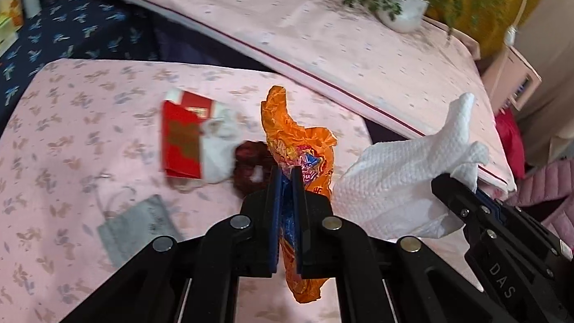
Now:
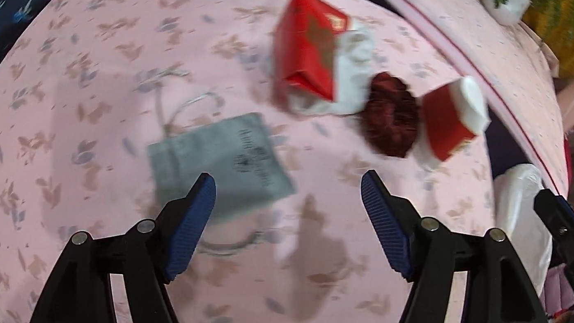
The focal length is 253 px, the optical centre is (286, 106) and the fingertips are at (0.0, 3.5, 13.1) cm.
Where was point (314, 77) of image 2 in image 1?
[177, 170]
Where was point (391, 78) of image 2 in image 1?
[252, 144]
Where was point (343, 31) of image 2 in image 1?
[206, 119]
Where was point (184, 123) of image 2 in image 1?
[115, 209]
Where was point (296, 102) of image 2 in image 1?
[178, 182]
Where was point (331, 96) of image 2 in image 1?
[198, 175]
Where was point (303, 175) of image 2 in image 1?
[193, 230]
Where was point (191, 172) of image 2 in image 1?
[124, 239]
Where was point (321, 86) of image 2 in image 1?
[184, 173]
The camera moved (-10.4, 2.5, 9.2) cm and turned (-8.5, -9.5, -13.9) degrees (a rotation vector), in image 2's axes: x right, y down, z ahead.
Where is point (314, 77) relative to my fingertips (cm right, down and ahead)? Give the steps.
Same point in image 1: (177, 170)
Lens distortion: too large to triangulate
Estimated depth: about 18.4 cm
Right of the camera = (x - centre x) * depth / focal length = (314 - 286) * 18.4 / 253 = 2.0 cm
Down from the camera = (y - centre y) * depth / focal length = (77 - 106) * 18.4 / 253 = -2.1 cm
From the fingertips = (right, down, depth) - fingertips = (2.0, -2.1, 18.4) - (0.0, 3.5, 13.1) = (2.0, -5.6, 5.3) cm
Between the fingers? no
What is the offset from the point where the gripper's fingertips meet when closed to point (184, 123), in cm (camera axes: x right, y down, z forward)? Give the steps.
Same point in image 1: (115, 209)
Lens distortion: too large to triangulate
Estimated depth: about 19.3 cm
Right of the camera: about -8.2 cm
Down from the camera: about 1.3 cm
From the fingertips = (right, down, depth) - fingertips = (-8.2, 1.3, 19.3) - (0.0, 3.5, 13.1) = (-8.2, -2.2, 6.2) cm
Between the fingers? no
